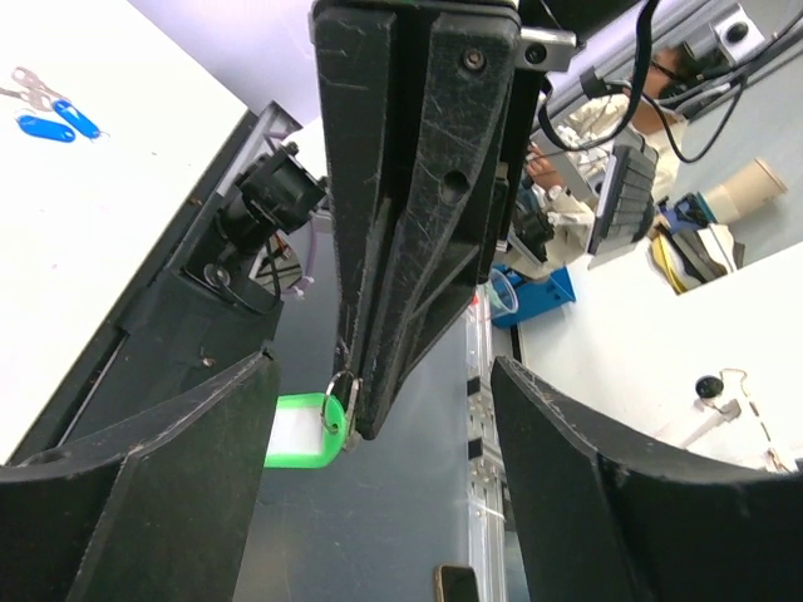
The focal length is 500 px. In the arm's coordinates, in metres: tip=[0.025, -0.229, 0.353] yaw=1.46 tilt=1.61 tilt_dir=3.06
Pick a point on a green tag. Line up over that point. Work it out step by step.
Green tag: at (310, 432)
Where the gripper would land: (382, 363)
Offset right in the picture ≈ -0.004 m
Offset up in the picture ≈ -0.016 m
Picture right, in the arm's axes = (cos(yaw), sin(yaw)) = (cos(1.46), sin(1.46)) = (0.111, 0.994)
Picture up, in the arm's axes = (-sin(yaw), cos(yaw)) = (-0.994, 0.111)
Move = offset right × picture right + offset up × picture up = -0.004 × (0.111, 0.994) + (-0.016) × (-0.994, 0.111) = (0.015, -0.006) m
New position = tip + move = (0.025, -0.229) + (0.015, -0.006) = (0.040, -0.235) m
Distance to move = √(0.015² + (-0.006)²) = 0.016 m
Already lined up (within 0.02 m)? 0.016 < 0.02, so yes
